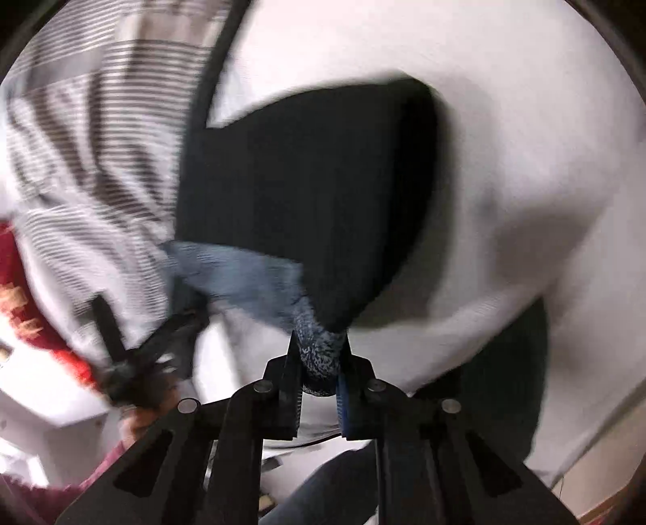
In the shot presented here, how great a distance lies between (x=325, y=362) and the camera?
0.10 meters

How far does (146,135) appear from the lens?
29.3cm

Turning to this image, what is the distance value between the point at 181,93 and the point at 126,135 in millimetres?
123

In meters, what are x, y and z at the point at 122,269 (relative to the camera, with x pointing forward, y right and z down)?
(0.477, -0.484, -0.005)

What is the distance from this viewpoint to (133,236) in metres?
0.42

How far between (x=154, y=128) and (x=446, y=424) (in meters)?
0.48

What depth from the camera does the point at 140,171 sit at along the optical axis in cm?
33.5

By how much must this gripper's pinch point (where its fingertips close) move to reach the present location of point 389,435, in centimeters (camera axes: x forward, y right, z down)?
(-7.4, 1.9, 0.8)

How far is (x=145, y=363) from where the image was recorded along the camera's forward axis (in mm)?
189

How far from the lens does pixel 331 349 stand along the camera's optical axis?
0.10m

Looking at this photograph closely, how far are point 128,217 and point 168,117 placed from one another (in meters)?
0.23

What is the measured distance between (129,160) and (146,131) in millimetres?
65

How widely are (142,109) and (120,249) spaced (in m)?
0.32

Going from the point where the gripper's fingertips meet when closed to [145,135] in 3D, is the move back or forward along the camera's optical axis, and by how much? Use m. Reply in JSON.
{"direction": "forward", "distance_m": 0.164}

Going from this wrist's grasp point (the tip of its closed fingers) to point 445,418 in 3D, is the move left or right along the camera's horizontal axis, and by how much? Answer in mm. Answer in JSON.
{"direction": "right", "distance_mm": 38}

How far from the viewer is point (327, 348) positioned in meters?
0.10

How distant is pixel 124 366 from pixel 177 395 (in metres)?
0.07

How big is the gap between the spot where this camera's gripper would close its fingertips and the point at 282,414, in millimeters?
60

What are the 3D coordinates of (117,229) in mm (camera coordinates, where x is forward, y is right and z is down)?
(399, -431, -90)

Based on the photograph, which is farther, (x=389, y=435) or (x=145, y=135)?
(x=145, y=135)

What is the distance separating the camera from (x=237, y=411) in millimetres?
65

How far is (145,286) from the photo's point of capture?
53.2cm

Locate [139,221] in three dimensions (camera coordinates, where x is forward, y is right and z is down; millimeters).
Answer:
(408, -366, -105)

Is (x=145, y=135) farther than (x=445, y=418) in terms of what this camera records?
Yes
